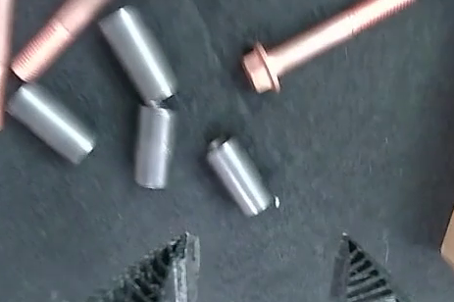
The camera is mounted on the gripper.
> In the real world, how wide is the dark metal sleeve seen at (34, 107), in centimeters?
1.8 centimeters or so.
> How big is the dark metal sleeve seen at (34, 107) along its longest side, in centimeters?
close to 3.9 centimeters
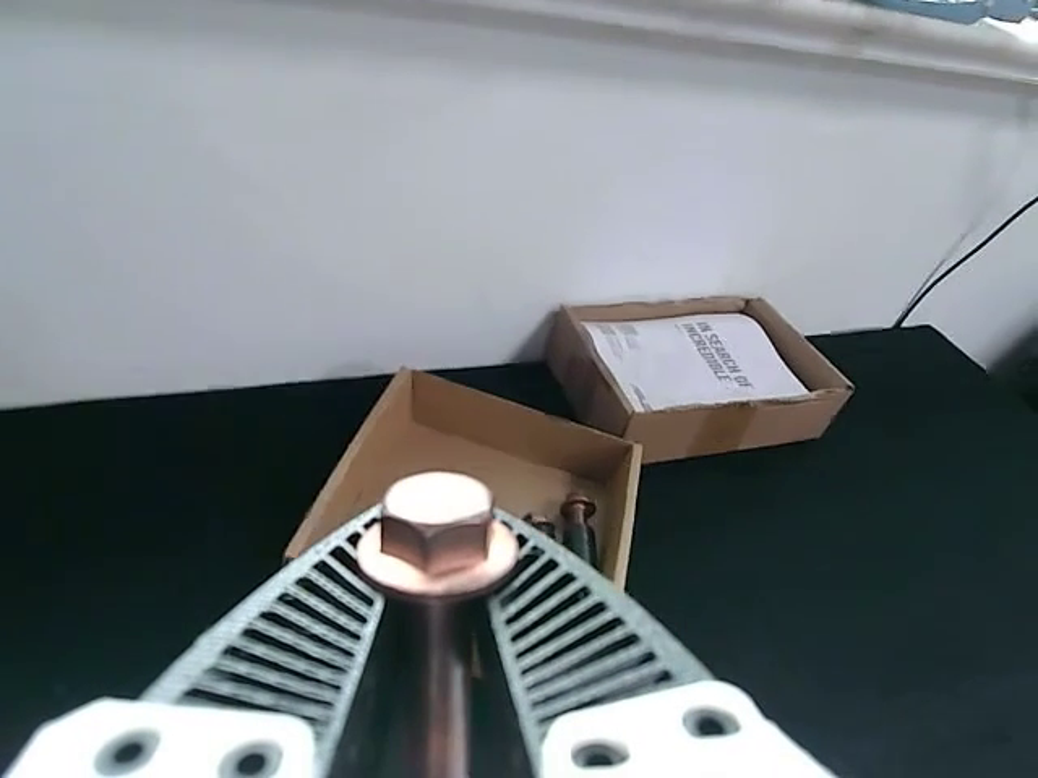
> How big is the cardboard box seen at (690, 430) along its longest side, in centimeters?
close to 21.1 centimeters
